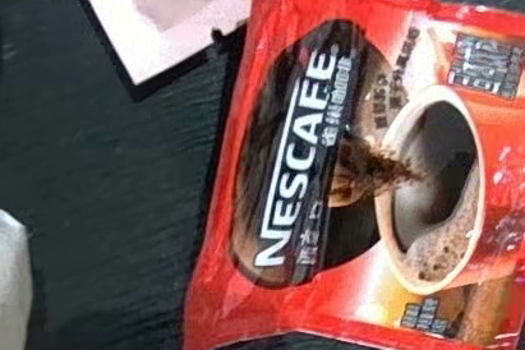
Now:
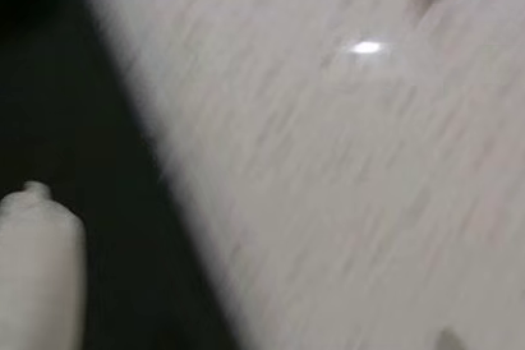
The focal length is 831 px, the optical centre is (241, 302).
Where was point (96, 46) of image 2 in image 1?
out of view
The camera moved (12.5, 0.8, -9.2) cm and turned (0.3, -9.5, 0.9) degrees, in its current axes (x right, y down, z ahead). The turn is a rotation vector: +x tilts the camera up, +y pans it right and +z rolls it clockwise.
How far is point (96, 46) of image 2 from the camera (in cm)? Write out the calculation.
Same point in image 1: out of view, so can't triangulate
Depth by eye ≈ 21.6 cm
